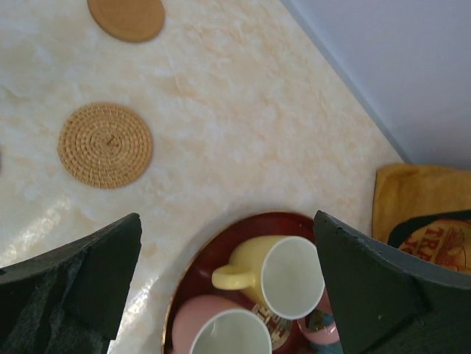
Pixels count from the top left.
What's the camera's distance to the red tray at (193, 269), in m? 0.342m or so.
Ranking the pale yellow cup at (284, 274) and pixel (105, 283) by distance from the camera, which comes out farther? That would be the pale yellow cup at (284, 274).
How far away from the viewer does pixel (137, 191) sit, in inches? The camera is 13.3in from pixel (137, 191).
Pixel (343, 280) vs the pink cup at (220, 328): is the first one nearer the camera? yes
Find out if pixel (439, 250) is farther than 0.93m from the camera no
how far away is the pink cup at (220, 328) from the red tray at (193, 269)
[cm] Around 7.5cm, point to point.
